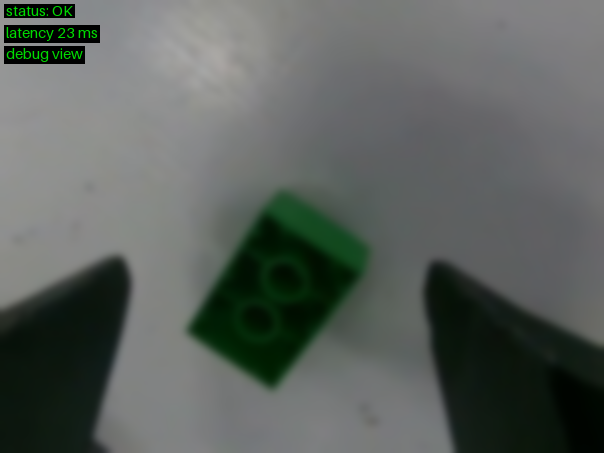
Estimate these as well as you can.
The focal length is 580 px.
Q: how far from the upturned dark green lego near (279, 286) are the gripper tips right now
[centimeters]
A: Something like 0.6 cm.
